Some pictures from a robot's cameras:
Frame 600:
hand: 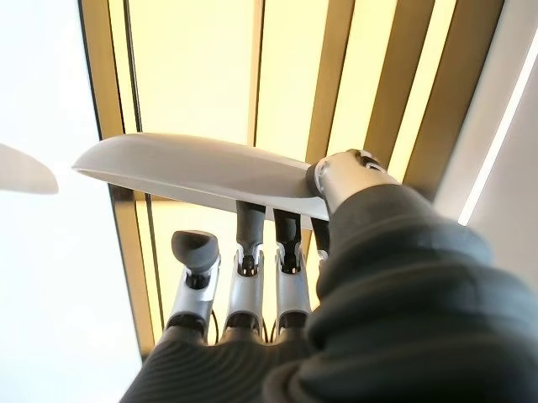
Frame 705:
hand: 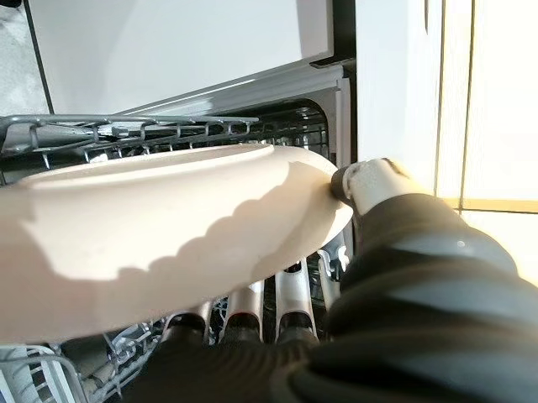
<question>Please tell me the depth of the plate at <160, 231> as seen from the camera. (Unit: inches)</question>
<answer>3.3</answer>
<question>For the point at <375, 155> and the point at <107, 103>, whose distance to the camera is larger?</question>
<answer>point at <107, 103></answer>
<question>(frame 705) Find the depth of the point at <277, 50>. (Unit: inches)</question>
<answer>10.5</answer>
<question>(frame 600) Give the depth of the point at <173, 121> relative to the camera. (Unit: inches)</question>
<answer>18.2</answer>
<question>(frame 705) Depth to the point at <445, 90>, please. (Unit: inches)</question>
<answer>24.6</answer>
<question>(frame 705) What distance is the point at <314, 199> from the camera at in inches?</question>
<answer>4.2</answer>
